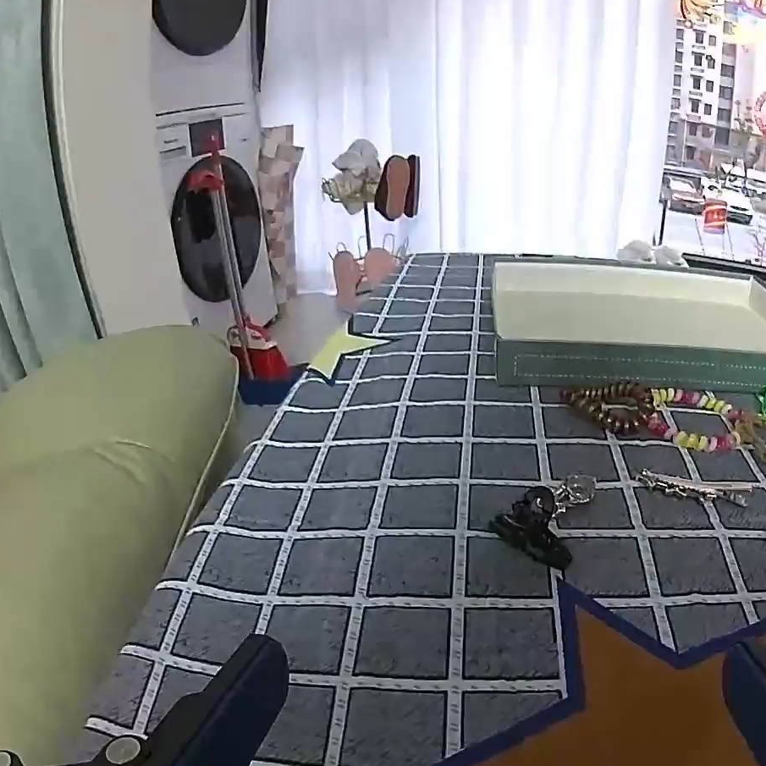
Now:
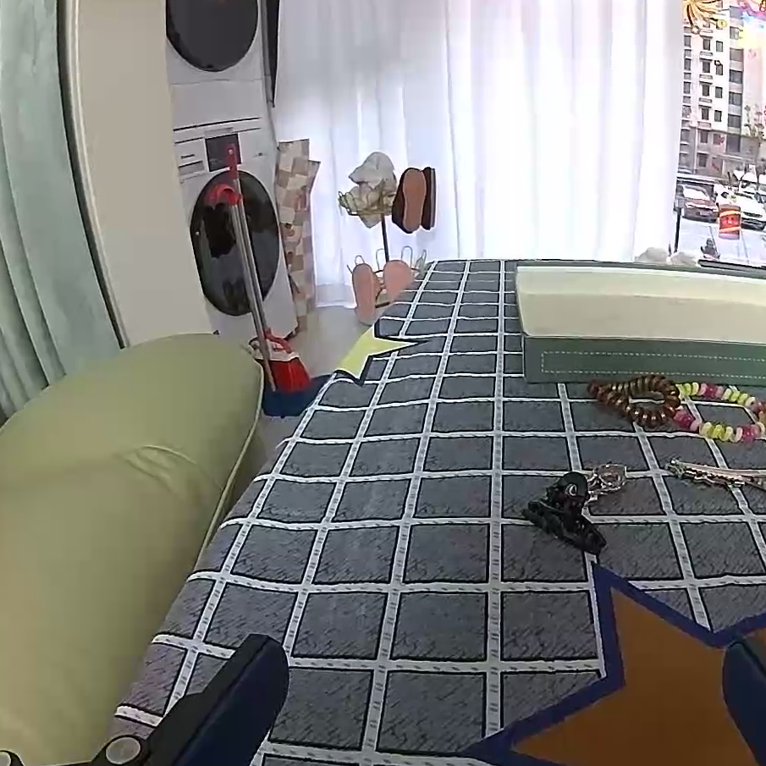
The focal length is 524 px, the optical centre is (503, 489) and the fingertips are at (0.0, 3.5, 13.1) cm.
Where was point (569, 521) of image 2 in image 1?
[535, 536]
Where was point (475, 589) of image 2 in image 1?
[438, 604]
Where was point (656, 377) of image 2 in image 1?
[631, 383]
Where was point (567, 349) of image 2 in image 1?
[541, 351]
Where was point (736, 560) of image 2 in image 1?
[705, 578]
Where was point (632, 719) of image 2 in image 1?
[592, 742]
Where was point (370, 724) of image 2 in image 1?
[332, 742]
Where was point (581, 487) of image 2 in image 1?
[548, 501]
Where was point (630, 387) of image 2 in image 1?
[603, 392]
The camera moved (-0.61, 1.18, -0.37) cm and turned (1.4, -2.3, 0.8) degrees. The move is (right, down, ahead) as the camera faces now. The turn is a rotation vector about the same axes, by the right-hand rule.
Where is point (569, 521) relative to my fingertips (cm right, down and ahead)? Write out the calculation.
In image 1: (535, 536)
Lens distortion: small
Corrected for the turn = (535, 536) rotated by (-1.4, 2.3, -0.8) degrees = (557, 549)
Parallax in y = 549 - 521 = 28 px
Pixels from centre = 549 - 489 = 60 px
Depth = (focal length × move down - pixels from centre × move ahead) / parallax = (524 × 1.18 - 60 × (-0.37)) / 28 = (618.32 - (-22.2)) / 28 = 640.52 / 28 = 22.9 cm
Right of the camera = (x - centre x) × depth / focal length = (569 - 503) × 22.9 / 524 = 2.9 cm
Down from the camera = (y - centre y) × depth / focal length = (521 - 489) × 22.9 / 524 = 1.4 cm
Offset = (right, down, depth) - fingertips = (2.9, 1.4, 22.9) - (0.0, 3.5, 13.1) = (2.9, -2.1, 9.8) cm
Between the fingers? no
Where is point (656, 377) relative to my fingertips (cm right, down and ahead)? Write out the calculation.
In image 1: (631, 383)
Lens distortion: too large to triangulate
Depth ≈ 32.1 cm
Right of the camera ≈ 9.8 cm
Down from the camera ≈ -7.2 cm
Offset = (right, down, depth) - fingertips = (9.8, -7.2, 32.1) - (0.0, 3.5, 13.1) = (9.8, -10.7, 19.0) cm
Between the fingers? no
